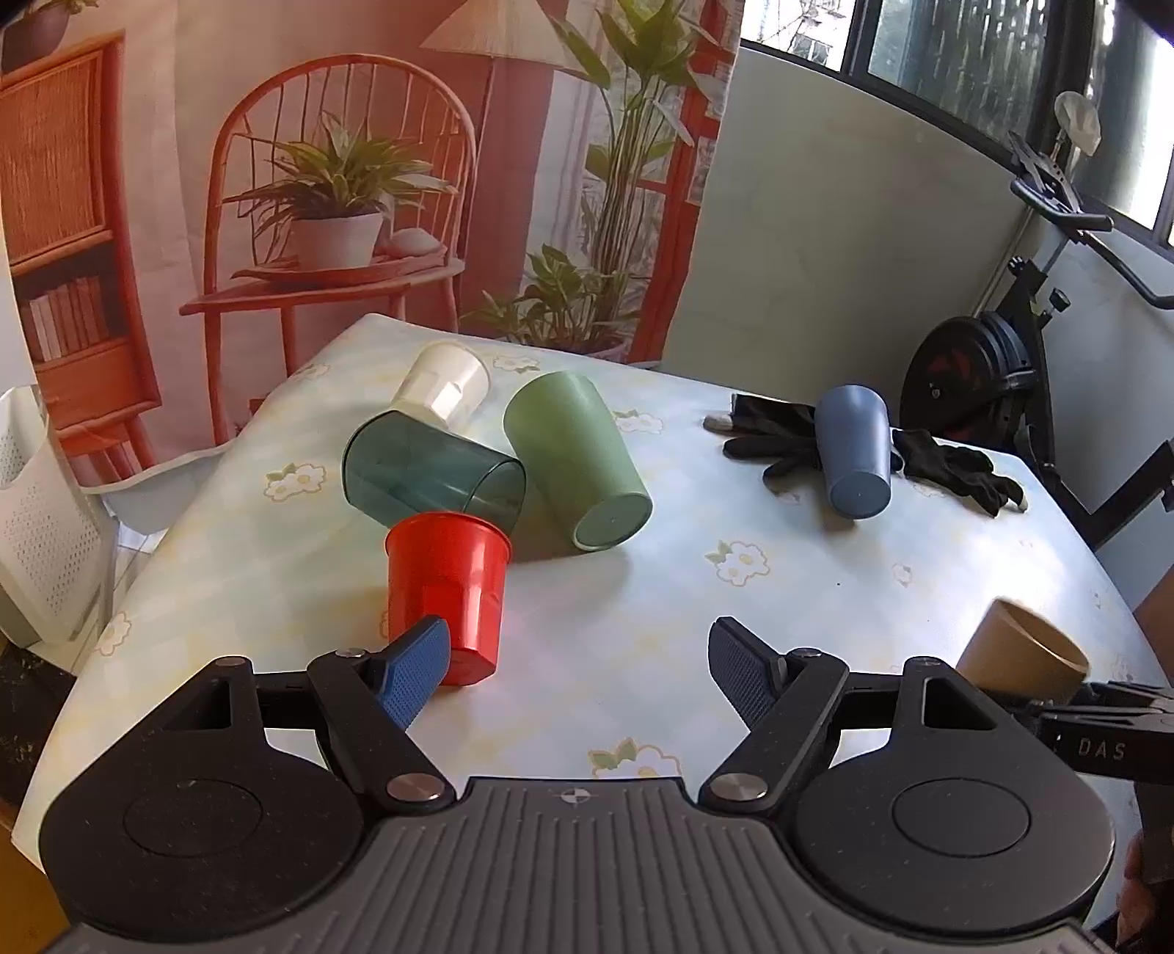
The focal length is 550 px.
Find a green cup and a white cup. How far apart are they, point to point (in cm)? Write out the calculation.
Green cup: pixel (580, 459), depth: about 31.7 cm
White cup: pixel (443, 381), depth: about 36.2 cm
Offset in the image plane: about 10.9 cm
Depth offset = 36.2 - 31.7 = 4.5 cm
Distance = sqrt(offset in the image plane^2 + depth offset^2) = sqrt(10.9^2 + 4.5^2) = 11.8 cm
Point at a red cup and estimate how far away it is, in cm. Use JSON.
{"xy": [447, 587], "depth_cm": 23.2}
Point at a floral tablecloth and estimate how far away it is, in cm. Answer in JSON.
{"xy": [660, 649], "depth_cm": 28.8}
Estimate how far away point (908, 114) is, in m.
0.956
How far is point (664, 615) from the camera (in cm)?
30.7
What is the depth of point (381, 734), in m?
0.071
